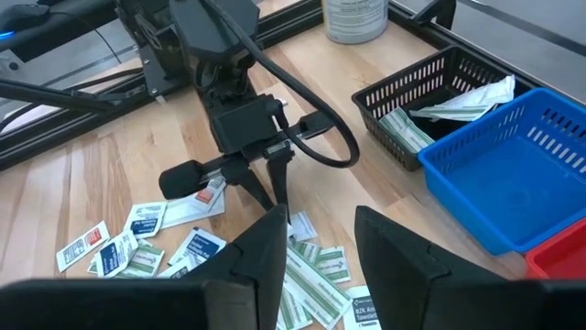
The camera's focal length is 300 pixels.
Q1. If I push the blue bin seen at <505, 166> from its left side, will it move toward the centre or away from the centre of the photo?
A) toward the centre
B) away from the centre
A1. B

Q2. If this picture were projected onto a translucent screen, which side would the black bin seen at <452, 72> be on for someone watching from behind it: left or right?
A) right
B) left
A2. B

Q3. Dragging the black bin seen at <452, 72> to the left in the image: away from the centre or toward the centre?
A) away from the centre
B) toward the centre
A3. B

